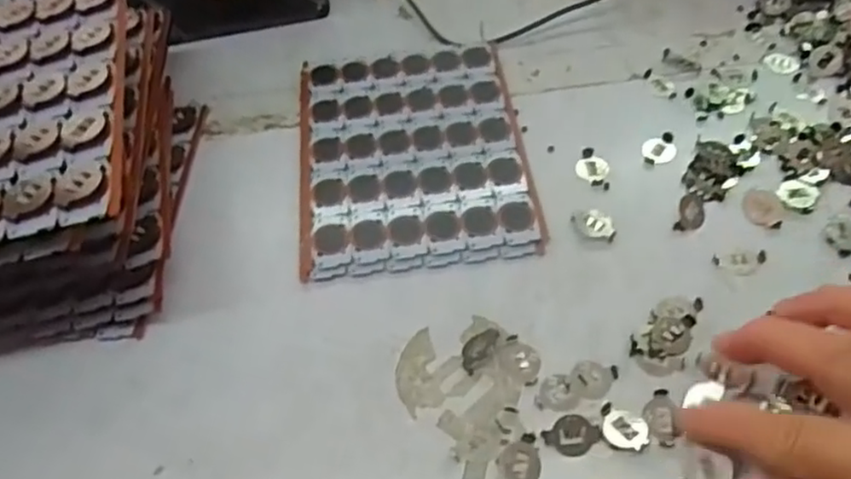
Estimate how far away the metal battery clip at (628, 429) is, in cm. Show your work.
Edge pixels: (610, 402), (610, 446)
Actual size ≈ 1.7 cm
Size in the image = 446 − 402 = 44 px
Focal length ≈ 650 px
Distance = focal length × actual size ÷ size in the image = 650 × 1.7 ÷ 44 = 25.1 cm
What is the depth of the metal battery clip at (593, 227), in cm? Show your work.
Edge pixels: (570, 221), (615, 228)
Actual size ≈ 2.2 cm
Size in the image = √((615 − 570)² + (228 − 221)²) = 46 px
Distance = focal length × actual size ÷ size in the image = 650 × 2.2 ÷ 46 = 31.1 cm
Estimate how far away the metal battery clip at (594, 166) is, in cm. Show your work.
Edge pixels: (592, 148), (592, 186)
Actual size ≈ 2.0 cm
Size in the image = 186 − 148 = 38 px
Distance = focal length × actual size ÷ size in the image = 650 × 2.0 ÷ 38 = 34.2 cm
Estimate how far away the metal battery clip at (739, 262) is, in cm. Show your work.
Edge pixels: (711, 261), (766, 259)
Actual size ≈ 2.5 cm
Size in the image = √((766 − 711)² + (261 − 259)²) = 55 px
Distance = focal length × actual size ÷ size in the image = 650 × 2.5 ÷ 55 = 29.5 cm
